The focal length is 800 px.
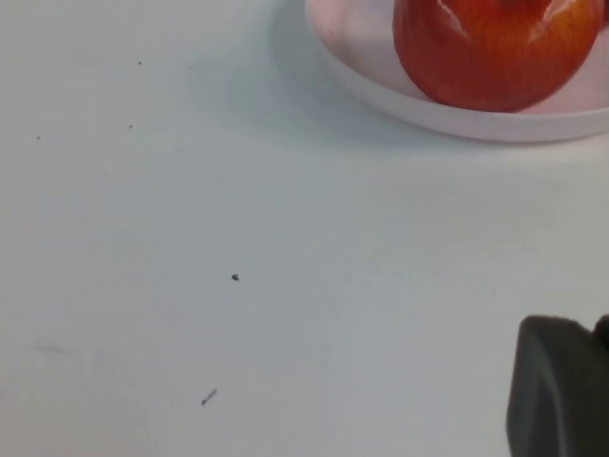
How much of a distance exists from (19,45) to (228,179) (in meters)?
0.17

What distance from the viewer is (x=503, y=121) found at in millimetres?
328

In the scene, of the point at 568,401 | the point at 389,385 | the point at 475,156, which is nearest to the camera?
the point at 568,401

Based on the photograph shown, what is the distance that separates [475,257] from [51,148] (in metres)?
0.19

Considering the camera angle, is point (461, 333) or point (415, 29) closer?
point (461, 333)

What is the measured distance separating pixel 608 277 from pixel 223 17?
0.25 metres

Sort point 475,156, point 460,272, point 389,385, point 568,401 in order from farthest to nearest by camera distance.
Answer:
1. point 475,156
2. point 460,272
3. point 389,385
4. point 568,401

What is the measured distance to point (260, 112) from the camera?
0.37 m

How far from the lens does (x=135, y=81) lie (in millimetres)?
391

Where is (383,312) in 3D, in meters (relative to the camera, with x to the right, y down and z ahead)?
(0.027, 0.029, 0.281)

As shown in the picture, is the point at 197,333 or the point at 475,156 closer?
the point at 197,333

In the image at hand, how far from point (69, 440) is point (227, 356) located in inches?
2.19

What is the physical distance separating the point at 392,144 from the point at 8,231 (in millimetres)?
163

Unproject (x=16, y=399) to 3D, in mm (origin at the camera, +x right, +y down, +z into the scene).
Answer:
(-93, 55, 261)

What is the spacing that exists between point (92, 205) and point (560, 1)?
0.648 feet

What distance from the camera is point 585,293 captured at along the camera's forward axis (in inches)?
11.16

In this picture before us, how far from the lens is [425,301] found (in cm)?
28.3

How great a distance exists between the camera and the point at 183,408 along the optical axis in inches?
10.06

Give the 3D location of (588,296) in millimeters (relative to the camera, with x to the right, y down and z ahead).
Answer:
(97, 23, 282)

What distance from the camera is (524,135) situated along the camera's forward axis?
13.10 inches

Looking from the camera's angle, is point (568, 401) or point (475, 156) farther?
point (475, 156)

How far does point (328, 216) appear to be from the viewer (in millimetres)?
317

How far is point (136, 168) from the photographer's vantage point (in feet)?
1.12
